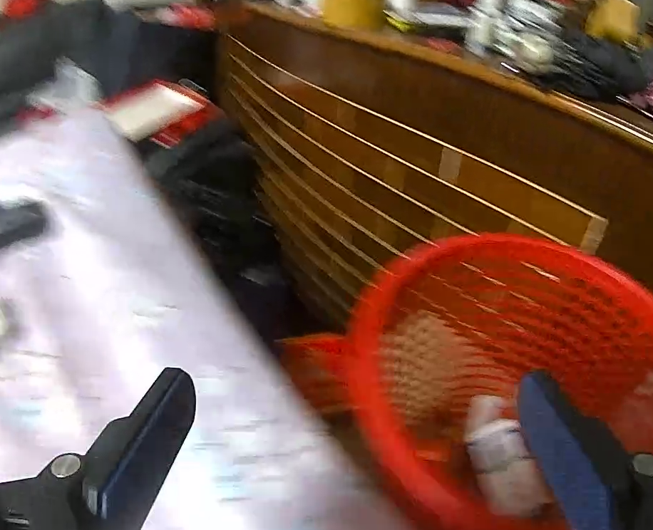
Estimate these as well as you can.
Q: Where along the depth axis is the red basket seen at (x=562, y=312), counting from the camera? Use a full sentence. It may not be in the frame, in which case answer n/a.
A: Seen from the camera, the red basket seen at (x=562, y=312) lies at a depth of 283 millimeters.
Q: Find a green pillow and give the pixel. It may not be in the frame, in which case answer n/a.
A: n/a
Q: Find a desk and give the pixel. It may not be in the frame, in which case answer n/a.
A: (x=132, y=291)
